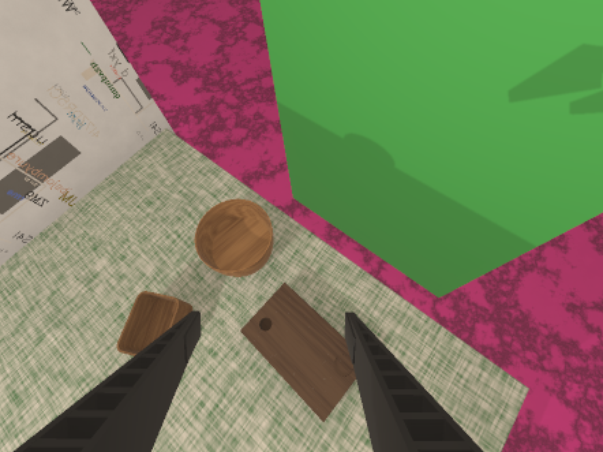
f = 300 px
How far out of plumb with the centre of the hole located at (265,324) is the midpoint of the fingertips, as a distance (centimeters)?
6.0 centimetres

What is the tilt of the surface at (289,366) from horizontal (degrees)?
0°

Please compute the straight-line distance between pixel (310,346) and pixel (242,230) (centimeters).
22.5 centimetres

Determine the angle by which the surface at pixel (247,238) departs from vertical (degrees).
90°

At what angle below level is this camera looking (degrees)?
67°

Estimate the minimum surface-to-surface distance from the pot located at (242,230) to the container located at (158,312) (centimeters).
6.2 centimetres

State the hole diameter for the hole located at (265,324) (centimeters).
1.8 centimetres

